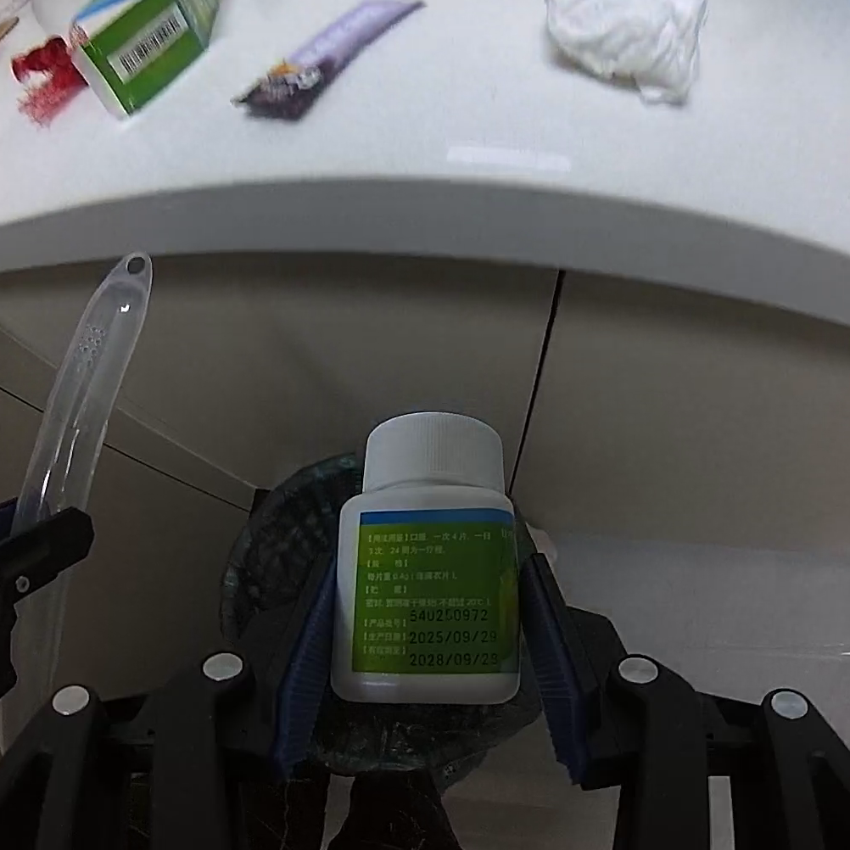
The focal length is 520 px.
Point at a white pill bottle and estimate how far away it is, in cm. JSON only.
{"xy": [425, 629], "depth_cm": 9.9}
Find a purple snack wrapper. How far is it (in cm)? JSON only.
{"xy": [298, 81], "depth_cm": 14.6}
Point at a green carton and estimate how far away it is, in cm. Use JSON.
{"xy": [119, 62], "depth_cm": 14.0}
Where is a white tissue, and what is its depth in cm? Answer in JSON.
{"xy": [642, 16], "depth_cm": 11.2}
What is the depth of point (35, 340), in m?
0.343
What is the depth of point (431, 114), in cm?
14.3
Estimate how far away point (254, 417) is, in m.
0.467
